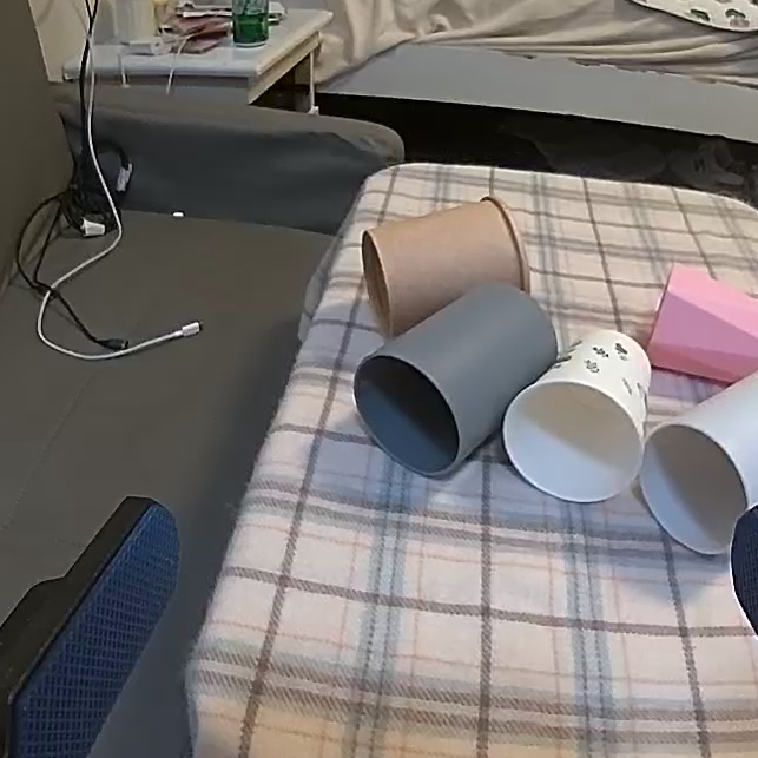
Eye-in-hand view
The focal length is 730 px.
Knock the patterned cup at (580,416) into the pale cup at (739,455): which way does the pale cup at (739,455) go on camera, right or left?
Answer: right
If someone who confuses left with right were asked to point at the object on the left here, which would they point at, the tan cup at (442,263) or the patterned cup at (580,416)?
Answer: the patterned cup
Going to the faceted cup at (722,325) after the tan cup at (442,263), would the gripper head left or right?
Answer: right
If the two objects switched spots, which would shift left in the camera's view, the pale cup at (739,455) or the grey cup at (454,379)?
Answer: the pale cup
